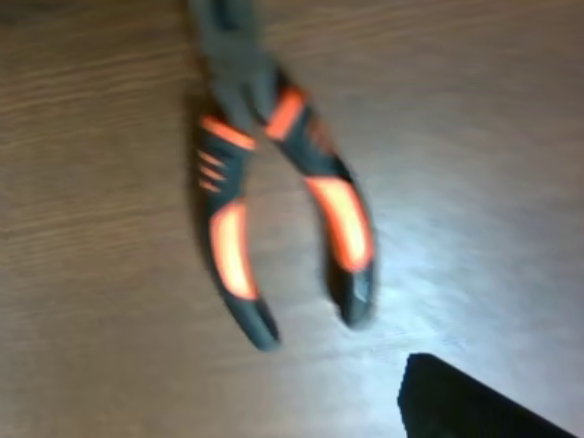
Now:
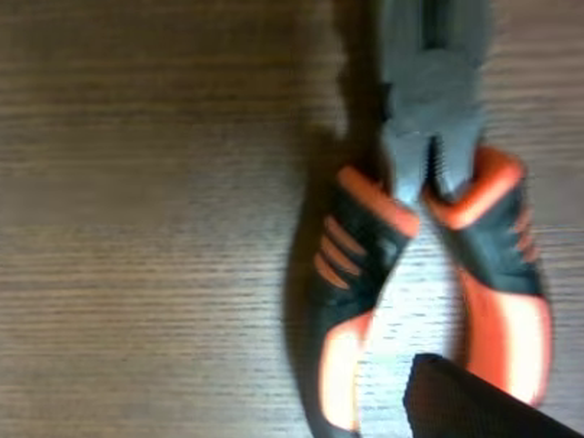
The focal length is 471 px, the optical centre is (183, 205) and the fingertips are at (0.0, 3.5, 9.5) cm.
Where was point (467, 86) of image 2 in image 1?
[253, 47]
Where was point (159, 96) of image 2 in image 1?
[85, 87]
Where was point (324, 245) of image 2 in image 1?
[201, 169]
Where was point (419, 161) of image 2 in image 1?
[240, 100]
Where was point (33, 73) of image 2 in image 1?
[5, 85]
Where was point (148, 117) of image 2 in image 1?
[80, 102]
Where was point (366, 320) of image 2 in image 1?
[239, 208]
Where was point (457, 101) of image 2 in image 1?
[251, 58]
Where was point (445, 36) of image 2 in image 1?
[231, 22]
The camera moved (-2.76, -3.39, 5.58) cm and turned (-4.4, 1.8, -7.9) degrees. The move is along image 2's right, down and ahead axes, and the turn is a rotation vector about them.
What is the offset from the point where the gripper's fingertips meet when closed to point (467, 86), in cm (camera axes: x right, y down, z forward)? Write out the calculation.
In image 1: (253, 47)
Lens distortion: small
Corrected for the turn = (253, 47) rotated by (4.4, -1.8, 7.9) degrees = (264, 17)
Shift in x = 264 - 467 = -203 px
Pixels from centre = 264 - 183 = 81 px
Depth = (focal length * move right - pixels from centre * move ahead) / shift = (471 * (-2.76) - 81 * 5.58) / (-203) = (-1299.96 - 451.98) / (-203) = -1751.94 / (-203) = 8.6 cm
Right of the camera = (x - centre x) * depth / focal length = (467 - 183) * 8.6 / 471 = 5.2 cm
Down from the camera = (y - centre y) * depth / focal length = (86 - 205) * 8.6 / 471 = -2.2 cm
From the fingertips = (right, down, depth) - fingertips = (5.2, -2.2, 8.6) - (0.0, 3.5, 9.5) = (5.2, -5.7, -0.9) cm
Between the fingers? no
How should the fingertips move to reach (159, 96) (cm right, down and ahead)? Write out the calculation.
In image 1: (85, 87)
Lens distortion: small
Corrected for the turn = (85, 87) rotated by (4.4, -1.8, 7.9) degrees = (87, 33)
Shift in x = 87 - 159 = -72 px
Pixels from centre = 87 - 183 = -96 px
Depth = (focal length * move right - pixels from centre * move ahead) / shift = (471 * (-2.76) - (-96) * 5.58) / (-72) = (-1299.96 - (-535.68)) / (-72) = -764.28 / (-72) = 10.6 cm
Right of the camera = (x - centre x) * depth / focal length = (159 - 183) * 10.6 / 471 = -0.5 cm
Down from the camera = (y - centre y) * depth / focal length = (96 - 205) * 10.6 / 471 = -2.5 cm
From the fingertips = (right, down, depth) - fingertips = (-0.5, -2.5, 10.6) - (0.0, 3.5, 9.5) = (-0.5, -6.0, 1.1) cm
Between the fingers? no
